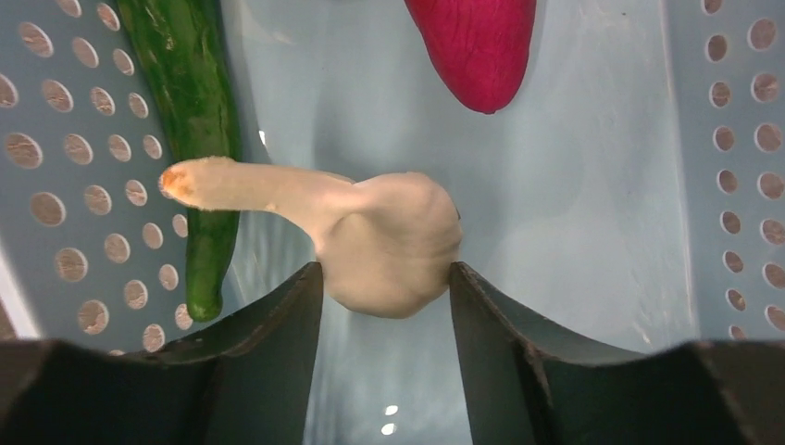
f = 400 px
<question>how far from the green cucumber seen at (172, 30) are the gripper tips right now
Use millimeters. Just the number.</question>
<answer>109</answer>
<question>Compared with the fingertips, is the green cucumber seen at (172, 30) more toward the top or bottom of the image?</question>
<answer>top</answer>
